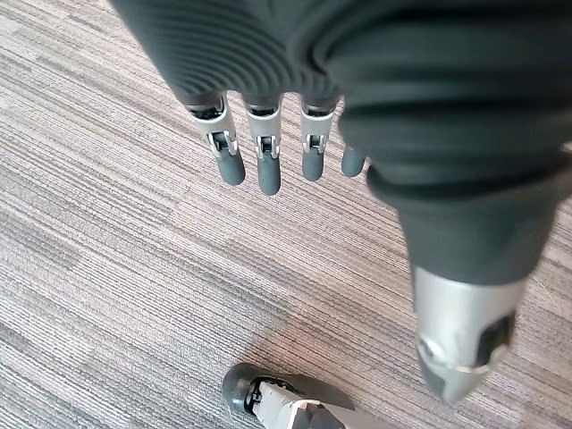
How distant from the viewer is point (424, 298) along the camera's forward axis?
62 mm

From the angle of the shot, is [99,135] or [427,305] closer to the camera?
[427,305]

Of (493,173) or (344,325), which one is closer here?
(493,173)

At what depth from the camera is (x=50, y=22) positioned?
0.542 metres

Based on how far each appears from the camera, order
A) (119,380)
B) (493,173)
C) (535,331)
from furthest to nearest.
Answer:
(535,331), (119,380), (493,173)

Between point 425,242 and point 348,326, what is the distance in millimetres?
395

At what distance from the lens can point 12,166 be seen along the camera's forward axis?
434 millimetres

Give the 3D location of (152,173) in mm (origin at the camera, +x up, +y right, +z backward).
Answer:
(82, -241, -460)

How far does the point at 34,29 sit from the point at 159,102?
1.029ft

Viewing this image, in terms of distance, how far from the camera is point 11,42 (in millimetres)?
511

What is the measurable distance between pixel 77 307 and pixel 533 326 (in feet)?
2.346

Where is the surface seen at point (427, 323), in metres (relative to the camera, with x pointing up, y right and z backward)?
(-0.024, 0.031, -0.063)

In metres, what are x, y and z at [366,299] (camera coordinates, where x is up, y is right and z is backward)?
(-0.124, 0.117, -0.430)

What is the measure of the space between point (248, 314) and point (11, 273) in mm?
350

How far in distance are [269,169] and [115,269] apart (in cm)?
36.1

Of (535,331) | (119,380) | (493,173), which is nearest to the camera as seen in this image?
(493,173)

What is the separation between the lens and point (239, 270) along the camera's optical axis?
424mm

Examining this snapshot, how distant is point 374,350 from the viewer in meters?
0.405

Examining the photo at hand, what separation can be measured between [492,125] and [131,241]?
47.5 centimetres

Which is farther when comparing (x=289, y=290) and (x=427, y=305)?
(x=289, y=290)

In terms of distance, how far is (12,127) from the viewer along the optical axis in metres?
0.455

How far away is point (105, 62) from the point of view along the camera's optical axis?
0.525 meters

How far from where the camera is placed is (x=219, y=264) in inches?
16.68
